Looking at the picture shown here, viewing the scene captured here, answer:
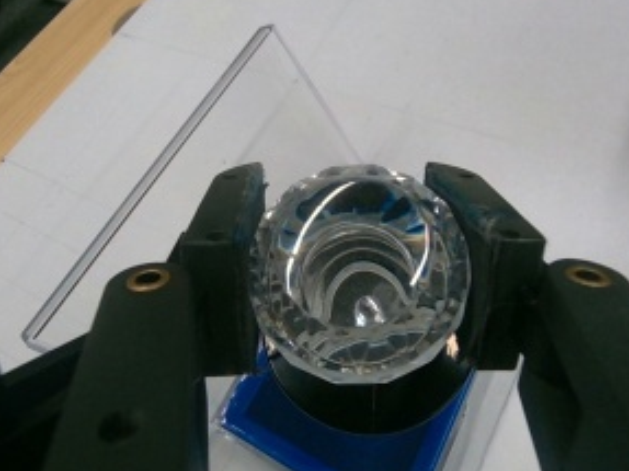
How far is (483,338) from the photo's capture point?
89 mm

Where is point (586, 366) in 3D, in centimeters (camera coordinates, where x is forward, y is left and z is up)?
(6.4, -3.7, -1.8)

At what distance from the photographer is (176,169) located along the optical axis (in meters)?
0.164

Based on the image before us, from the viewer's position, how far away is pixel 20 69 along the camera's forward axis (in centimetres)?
37.1

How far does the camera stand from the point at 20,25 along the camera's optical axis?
150.3 centimetres

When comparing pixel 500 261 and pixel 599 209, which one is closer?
pixel 500 261

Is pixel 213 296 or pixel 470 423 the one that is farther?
pixel 470 423

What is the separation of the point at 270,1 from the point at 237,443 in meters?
0.282

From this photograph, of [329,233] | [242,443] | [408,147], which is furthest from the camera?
[408,147]

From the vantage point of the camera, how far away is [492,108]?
0.257 meters

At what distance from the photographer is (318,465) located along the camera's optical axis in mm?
178

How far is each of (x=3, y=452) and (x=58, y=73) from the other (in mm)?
363

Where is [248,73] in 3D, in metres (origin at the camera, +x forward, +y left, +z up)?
(0.177, 0.024, 0.060)

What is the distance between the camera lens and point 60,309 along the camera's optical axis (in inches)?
7.23

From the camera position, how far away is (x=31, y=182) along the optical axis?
28.9cm

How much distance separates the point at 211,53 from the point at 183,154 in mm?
179

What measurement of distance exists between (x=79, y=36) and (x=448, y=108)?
11.59 inches

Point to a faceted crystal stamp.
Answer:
[360,270]
